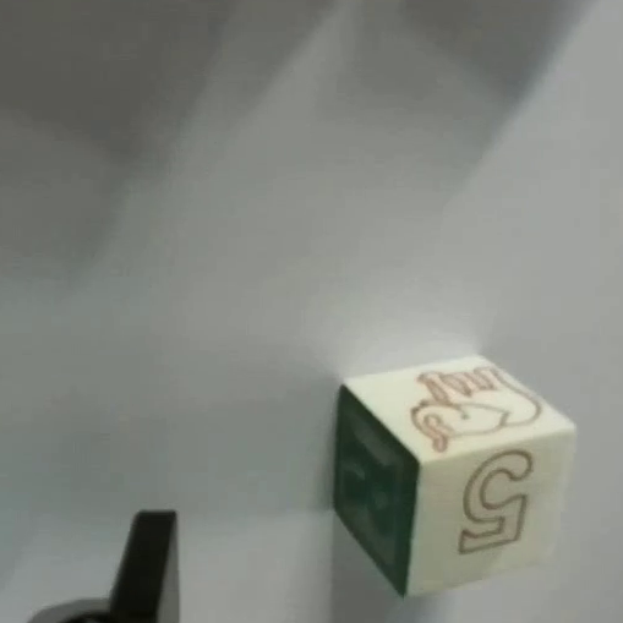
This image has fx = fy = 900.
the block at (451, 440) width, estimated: 45 mm
